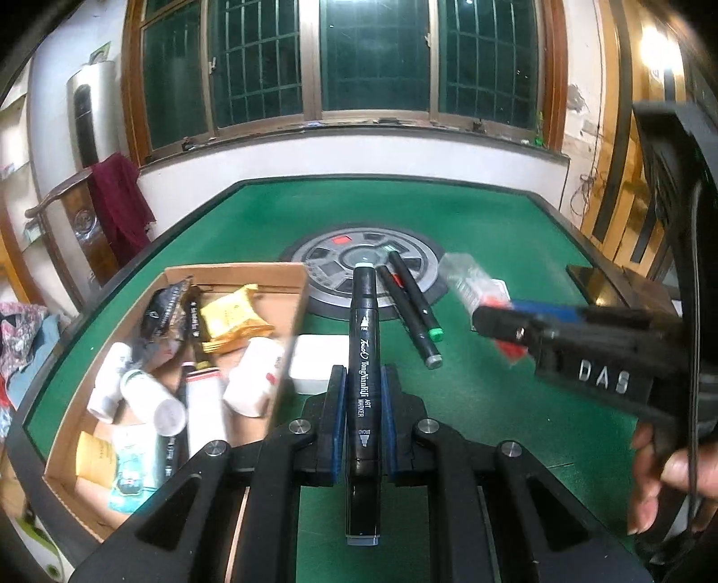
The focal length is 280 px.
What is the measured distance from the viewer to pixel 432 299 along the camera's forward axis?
290 millimetres

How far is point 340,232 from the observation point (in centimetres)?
41.5

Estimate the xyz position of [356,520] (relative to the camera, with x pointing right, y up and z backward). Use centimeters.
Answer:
(-0.1, -8.2, -8.0)

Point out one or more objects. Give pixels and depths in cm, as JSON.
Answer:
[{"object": "packet", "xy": [470, 283], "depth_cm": 17.7}, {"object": "black art marker", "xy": [364, 314], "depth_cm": 13.2}, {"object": "round grey disc", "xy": [367, 256], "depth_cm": 35.9}, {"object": "cardboard box", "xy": [234, 272], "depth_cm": 27.8}]

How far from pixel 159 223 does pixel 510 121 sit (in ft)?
7.51

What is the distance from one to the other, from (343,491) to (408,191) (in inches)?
22.75

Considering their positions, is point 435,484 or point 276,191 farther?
point 276,191

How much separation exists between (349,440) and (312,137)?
4.590 ft

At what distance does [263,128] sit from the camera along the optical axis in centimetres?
122.6

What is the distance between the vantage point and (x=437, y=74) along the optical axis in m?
0.96

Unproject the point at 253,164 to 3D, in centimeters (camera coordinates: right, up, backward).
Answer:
(-56.8, 74.7, -126.0)

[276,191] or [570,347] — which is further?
[276,191]

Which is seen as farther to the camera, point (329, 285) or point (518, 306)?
point (329, 285)

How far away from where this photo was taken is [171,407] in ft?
0.47

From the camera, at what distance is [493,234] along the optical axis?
1.358 ft

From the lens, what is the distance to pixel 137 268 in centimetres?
36.4

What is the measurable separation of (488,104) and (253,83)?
1.30m

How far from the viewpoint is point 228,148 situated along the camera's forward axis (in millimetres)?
1206
